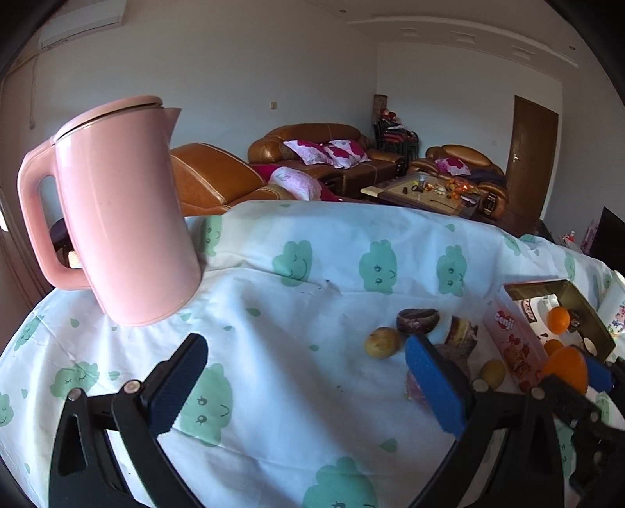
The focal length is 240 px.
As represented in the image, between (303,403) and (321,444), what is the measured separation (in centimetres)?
3.3

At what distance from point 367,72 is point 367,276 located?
463.1 centimetres

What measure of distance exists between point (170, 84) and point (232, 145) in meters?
0.967

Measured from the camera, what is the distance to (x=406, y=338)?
197 millimetres

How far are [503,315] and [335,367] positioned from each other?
7.01 inches

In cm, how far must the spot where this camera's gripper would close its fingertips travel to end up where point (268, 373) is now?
6.3

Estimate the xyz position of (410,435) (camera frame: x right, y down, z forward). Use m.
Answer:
(0.074, 0.118, 0.125)

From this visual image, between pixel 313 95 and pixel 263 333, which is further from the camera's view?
pixel 313 95

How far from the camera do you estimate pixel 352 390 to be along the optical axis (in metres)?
0.161

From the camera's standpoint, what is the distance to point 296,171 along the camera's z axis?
128.4cm

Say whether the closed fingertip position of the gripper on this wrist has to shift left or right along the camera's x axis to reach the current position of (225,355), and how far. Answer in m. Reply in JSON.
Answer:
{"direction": "left", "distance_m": 0.065}

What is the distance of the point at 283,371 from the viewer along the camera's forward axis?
0.169 meters

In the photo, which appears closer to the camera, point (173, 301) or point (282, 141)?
point (173, 301)

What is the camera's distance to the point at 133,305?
0.634 feet

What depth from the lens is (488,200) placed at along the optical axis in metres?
2.415

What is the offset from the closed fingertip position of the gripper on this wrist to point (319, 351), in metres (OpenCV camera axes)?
(0.012, 0.035, 0.061)

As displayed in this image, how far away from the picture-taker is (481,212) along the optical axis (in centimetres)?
254.8

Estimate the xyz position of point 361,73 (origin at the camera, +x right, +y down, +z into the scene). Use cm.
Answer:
(95.7, -334.6, 302.8)

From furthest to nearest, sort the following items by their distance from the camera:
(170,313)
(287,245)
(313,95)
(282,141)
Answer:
(313,95), (282,141), (287,245), (170,313)

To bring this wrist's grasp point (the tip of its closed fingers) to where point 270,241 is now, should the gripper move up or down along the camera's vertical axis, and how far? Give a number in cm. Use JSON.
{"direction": "up", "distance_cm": 6.4}

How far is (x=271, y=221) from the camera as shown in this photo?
0.903 feet

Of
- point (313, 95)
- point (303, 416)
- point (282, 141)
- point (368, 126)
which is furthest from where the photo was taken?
point (368, 126)

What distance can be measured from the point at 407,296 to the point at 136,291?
28.2 cm

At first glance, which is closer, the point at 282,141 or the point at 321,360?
the point at 321,360

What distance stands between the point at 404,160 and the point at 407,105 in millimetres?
1358

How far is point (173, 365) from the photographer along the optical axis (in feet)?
0.247

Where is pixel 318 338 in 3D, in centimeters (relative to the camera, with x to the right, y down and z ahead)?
(1.1, 6.2, 20.2)
